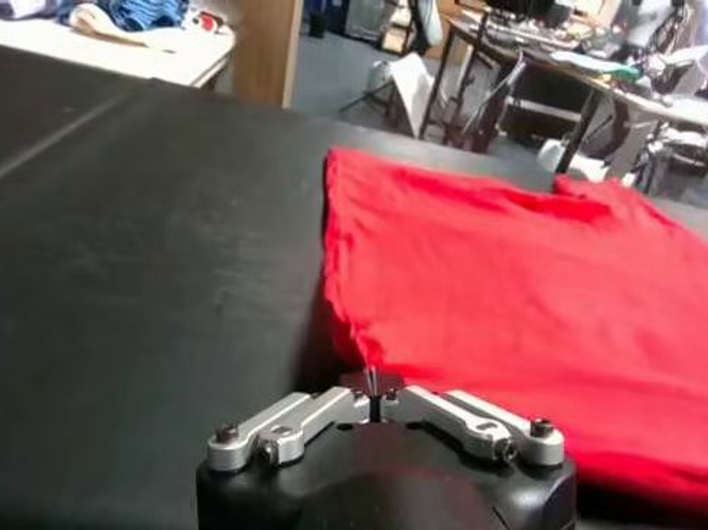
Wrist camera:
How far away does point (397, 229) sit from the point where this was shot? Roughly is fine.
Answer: Roughly 43 centimeters
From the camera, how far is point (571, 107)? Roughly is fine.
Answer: Roughly 379 centimeters
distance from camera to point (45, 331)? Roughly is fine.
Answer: Roughly 26 centimeters
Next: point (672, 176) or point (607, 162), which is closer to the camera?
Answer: Point (607, 162)
